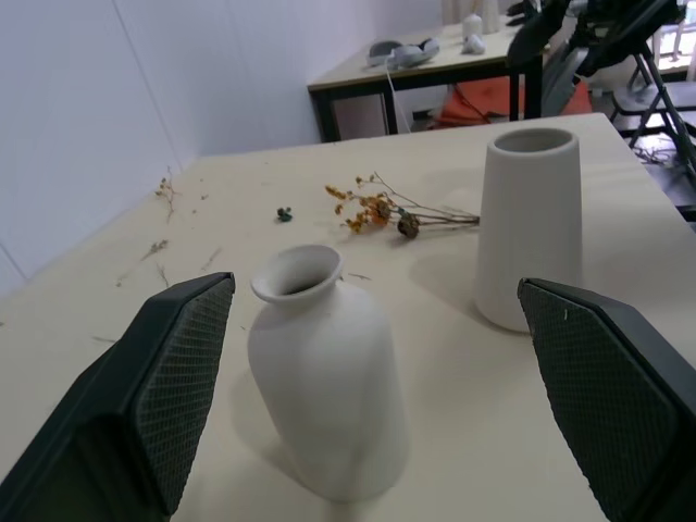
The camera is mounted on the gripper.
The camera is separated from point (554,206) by 280 mm.
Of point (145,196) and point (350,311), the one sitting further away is point (145,196).
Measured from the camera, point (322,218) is 573 mm away.
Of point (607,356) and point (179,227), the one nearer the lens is point (607,356).
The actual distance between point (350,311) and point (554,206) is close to 163 mm.
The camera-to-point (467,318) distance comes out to 354 mm.
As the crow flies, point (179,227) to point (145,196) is 196 mm.
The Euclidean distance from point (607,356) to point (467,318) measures 289 mm.
